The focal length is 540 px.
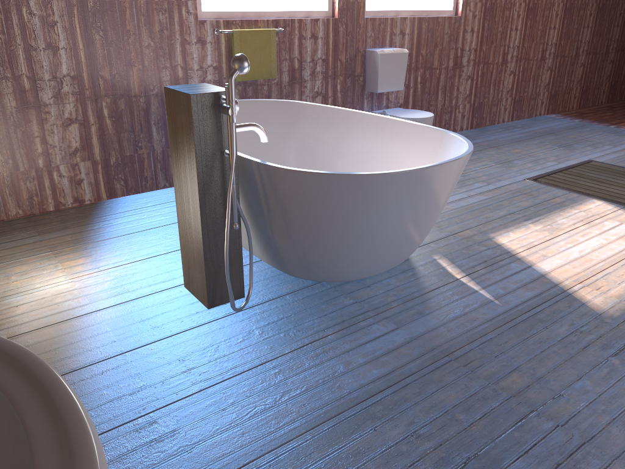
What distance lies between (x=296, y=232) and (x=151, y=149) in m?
1.94

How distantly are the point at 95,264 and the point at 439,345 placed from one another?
1825 millimetres

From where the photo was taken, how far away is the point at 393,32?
4881 mm

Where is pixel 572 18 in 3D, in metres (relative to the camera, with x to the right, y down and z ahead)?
(3.11, -2.58, 6.46)

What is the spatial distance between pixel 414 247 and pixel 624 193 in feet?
7.20

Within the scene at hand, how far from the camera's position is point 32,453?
0.44 m

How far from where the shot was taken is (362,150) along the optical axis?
3384mm

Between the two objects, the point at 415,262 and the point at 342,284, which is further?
the point at 415,262

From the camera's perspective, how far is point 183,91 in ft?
7.04

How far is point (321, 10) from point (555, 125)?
328 cm

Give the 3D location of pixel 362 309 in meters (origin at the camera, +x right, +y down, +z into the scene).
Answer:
(0.23, 0.34, 2.45)

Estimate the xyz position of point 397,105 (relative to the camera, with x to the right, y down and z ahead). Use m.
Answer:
(0.81, -1.24, 5.20)

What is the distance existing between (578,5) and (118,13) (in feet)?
18.0

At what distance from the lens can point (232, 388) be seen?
6.39 feet

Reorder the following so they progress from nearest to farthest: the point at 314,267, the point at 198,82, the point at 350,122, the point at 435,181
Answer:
1. the point at 435,181
2. the point at 314,267
3. the point at 350,122
4. the point at 198,82

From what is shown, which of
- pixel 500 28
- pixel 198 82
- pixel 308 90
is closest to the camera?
pixel 198 82

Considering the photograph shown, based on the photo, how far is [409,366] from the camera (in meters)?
2.07

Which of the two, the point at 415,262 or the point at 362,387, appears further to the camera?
the point at 415,262

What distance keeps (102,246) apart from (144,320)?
910mm

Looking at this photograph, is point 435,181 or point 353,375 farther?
point 435,181

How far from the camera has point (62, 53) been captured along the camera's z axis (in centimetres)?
337

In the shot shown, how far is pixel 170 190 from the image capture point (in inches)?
157

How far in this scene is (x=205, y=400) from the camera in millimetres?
1888
